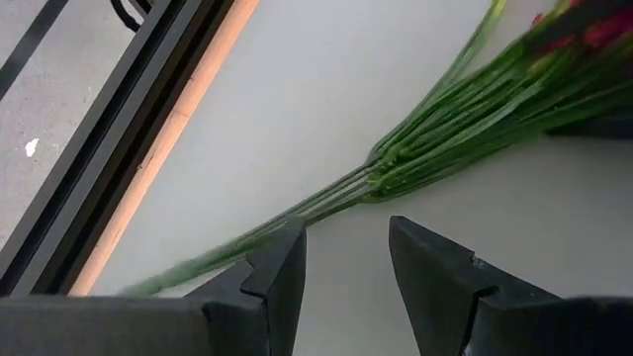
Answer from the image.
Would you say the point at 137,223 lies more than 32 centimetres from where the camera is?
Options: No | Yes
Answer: No
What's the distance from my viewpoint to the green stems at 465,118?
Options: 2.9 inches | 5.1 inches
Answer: 5.1 inches
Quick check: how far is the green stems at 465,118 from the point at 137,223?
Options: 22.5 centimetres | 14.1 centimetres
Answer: 14.1 centimetres
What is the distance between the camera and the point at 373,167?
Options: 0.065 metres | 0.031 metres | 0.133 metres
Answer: 0.133 metres
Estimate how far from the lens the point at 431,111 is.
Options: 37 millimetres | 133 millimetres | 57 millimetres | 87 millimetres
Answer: 133 millimetres
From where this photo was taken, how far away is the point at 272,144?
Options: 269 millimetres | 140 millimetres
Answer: 140 millimetres
